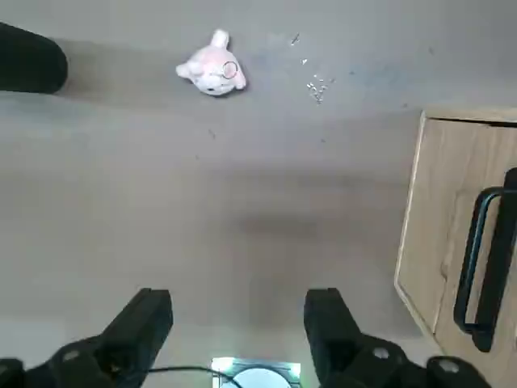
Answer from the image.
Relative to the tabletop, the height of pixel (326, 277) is 0.0 cm.
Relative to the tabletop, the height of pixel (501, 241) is 24.7 cm.
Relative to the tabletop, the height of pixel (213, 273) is 0.0 cm.
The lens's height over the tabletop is 56.3 cm.
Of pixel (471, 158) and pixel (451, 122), pixel (471, 158) is higher.
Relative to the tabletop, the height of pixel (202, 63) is 8.3 cm.
